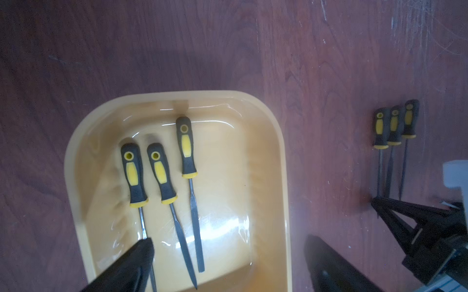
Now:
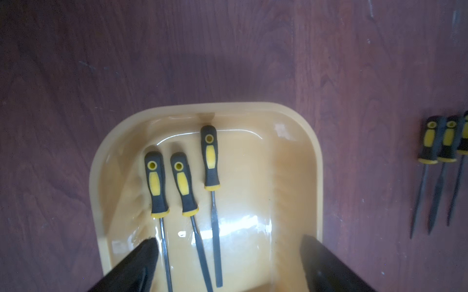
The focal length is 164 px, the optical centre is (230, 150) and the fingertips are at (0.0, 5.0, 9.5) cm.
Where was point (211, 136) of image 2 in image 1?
[185, 126]
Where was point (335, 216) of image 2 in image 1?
[305, 198]
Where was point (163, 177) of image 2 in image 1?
[141, 168]
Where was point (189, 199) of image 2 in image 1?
[168, 187]
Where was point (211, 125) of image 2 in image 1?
[185, 116]
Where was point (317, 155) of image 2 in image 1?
[279, 139]
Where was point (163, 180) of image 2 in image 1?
[140, 170]
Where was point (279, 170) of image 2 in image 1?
[252, 157]
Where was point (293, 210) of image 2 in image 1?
[265, 192]
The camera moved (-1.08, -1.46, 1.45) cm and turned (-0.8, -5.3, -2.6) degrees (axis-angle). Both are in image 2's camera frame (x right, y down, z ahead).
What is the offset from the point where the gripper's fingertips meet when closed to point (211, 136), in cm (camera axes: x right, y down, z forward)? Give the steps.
In image 1: (185, 126)
Lens distortion: small
Without the rotation = (185, 126) rotated by (0.8, 5.3, 2.6) degrees = (202, 123)
Disparity in y = 123 - 136 = -13 px
Pixels from centre = 123 - 150 = -27 px
Depth = (focal length * move down - pixels from centre * move ahead) / disparity = (164 * (-1.46) - (-27) * 1.45) / (-13) = (-239.44 - (-39.15)) / (-13) = -200.29 / (-13) = 15.4 cm
Right of the camera = (x - centre x) * depth / focal length = (211 - 230) * 15.4 / 164 = -1.8 cm
Down from the camera = (y - centre y) * depth / focal length = (136 - 150) * 15.4 / 164 = -1.3 cm
From the fingertips = (right, down, depth) - fingertips = (-1.8, -1.3, 15.4) - (0.0, 5.0, 9.5) = (-1.8, -6.3, 5.9) cm
If I closed now, would that point be between the fingertips? no
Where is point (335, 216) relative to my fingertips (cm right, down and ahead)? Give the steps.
In image 1: (305, 198)
Lens distortion: small
Without the rotation = (305, 198) rotated by (0.8, 5.3, 2.6) degrees = (321, 202)
Disparity in x = 321 - 335 = -14 px
Pixels from centre = 321 - 230 = 91 px
Depth = (focal length * move right - pixels from centre * move ahead) / disparity = (164 * (-1.08) - 91 * 1.45) / (-14) = (-177.12 - 131.95) / (-14) = -309.07 / (-14) = 22.1 cm
Right of the camera ≈ 14.2 cm
Down from the camera ≈ 8.3 cm
From the fingertips = (right, down, depth) - fingertips = (14.2, 8.3, 22.1) - (0.0, 5.0, 9.5) = (14.2, 3.3, 12.6) cm
If I closed now, would that point be between the fingertips? no
